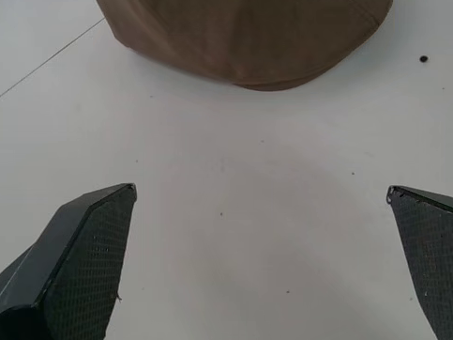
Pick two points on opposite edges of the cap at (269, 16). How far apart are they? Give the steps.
Physical size: about 21.0 cm
Endpoints: (105, 16), (385, 16)
Size in pixels = 385 - 105 = 280 px
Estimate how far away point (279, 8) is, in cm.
22.6
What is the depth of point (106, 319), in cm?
7.9
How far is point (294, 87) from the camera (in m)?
0.25
